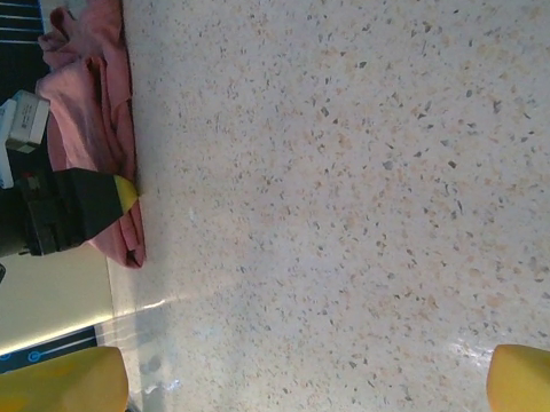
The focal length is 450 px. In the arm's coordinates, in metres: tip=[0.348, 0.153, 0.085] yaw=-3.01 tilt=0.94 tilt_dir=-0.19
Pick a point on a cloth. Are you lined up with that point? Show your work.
Cloth: at (87, 88)
Spot straight below the gripper: (497, 283)
Error right in the picture: about -0.393 m
Error up in the picture: about 0.076 m
Picture right, in the arm's axes = (cos(yaw), sin(yaw)) = (cos(-3.01), sin(-3.01)) = (-0.991, -0.131)
Picture up, in the arm's axes = (-sin(yaw), cos(yaw)) = (0.131, -0.991)
Move = error right * picture right + error up * picture up = -0.393 * (-0.991, -0.131) + 0.076 * (0.131, -0.991) = (0.399, -0.024) m
New position = tip + move = (0.348, 0.153) + (0.399, -0.024) = (0.747, 0.129) m
Distance to move = sqrt(0.399^2 + (-0.024)^2) = 0.400 m
Lined up (within 0.02 m)? 0.400 >= 0.02, so no
